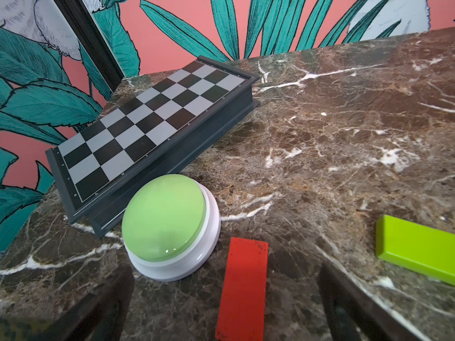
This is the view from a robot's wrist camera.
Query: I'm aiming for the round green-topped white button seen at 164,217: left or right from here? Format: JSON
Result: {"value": "left"}
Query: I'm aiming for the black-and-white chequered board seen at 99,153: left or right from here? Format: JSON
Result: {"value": "left"}
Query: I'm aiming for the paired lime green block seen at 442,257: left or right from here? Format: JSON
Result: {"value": "right"}
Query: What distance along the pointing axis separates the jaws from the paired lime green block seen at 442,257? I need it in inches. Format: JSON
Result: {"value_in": 0.9}
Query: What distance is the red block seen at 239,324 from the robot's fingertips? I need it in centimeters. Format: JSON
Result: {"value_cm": 5.2}
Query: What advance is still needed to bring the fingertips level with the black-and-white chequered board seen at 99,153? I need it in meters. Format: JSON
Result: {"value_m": 0.132}
